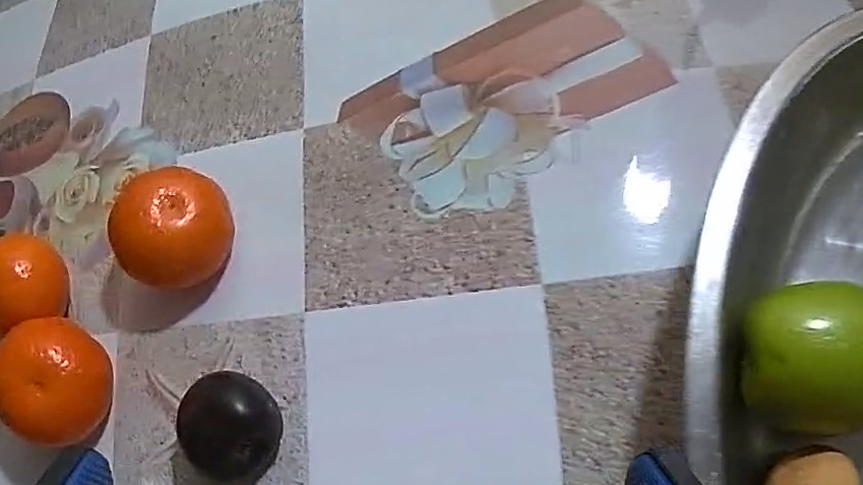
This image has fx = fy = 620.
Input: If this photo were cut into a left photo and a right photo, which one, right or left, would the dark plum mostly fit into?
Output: Left
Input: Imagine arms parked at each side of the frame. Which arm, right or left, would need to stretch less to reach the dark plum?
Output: Left
